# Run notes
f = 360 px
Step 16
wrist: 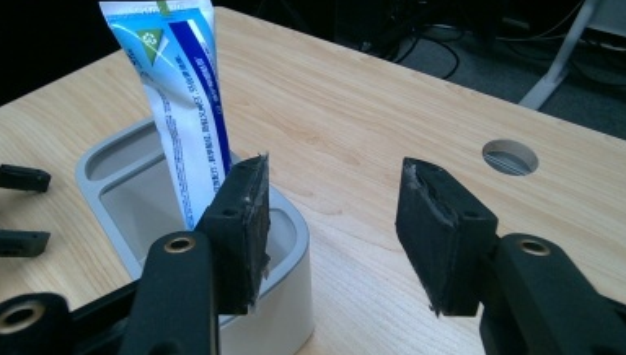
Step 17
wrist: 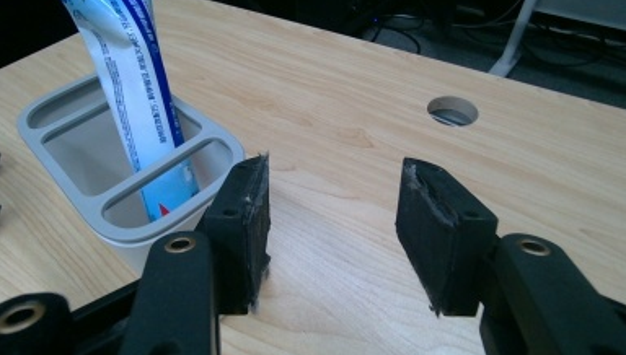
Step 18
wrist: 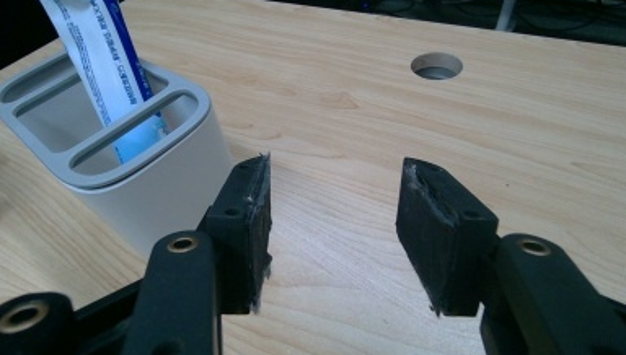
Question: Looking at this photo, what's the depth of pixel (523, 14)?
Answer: ~60.9 inches

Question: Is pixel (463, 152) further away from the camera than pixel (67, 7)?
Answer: yes

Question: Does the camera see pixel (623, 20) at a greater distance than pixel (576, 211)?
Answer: yes

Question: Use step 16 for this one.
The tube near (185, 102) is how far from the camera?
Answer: ~6.8 inches

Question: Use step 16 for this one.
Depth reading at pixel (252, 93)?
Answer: ~16.9 inches

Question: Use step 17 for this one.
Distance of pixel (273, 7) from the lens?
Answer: ~54.7 inches

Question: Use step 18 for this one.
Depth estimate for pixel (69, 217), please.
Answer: ~11.4 inches

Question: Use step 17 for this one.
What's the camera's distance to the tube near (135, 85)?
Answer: ~7.3 inches

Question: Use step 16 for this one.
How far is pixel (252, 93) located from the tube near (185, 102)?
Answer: ~10.5 inches

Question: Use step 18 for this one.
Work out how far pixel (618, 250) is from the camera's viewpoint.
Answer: ~8.5 inches

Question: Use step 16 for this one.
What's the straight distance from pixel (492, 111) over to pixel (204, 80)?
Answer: ~12.9 inches

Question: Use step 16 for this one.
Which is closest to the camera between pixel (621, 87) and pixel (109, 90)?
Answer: pixel (109, 90)

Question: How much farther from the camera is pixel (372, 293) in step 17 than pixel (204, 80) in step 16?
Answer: 2.8 inches

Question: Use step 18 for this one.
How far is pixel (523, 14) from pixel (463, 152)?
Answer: ~65.0 inches

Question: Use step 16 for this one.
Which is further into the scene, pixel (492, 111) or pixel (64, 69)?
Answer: pixel (64, 69)

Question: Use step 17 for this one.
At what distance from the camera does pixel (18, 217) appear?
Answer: ~11.8 inches

